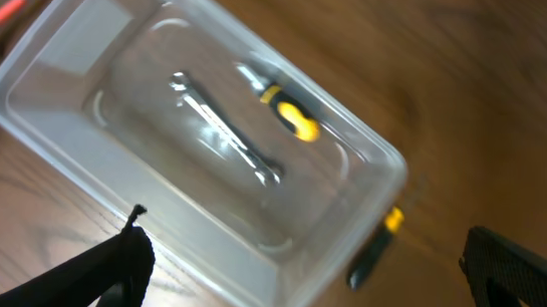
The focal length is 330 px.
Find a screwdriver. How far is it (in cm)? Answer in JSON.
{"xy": [291, 111], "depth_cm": 34.7}
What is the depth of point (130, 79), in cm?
36.5
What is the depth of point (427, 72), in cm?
38.4
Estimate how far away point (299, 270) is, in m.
0.330
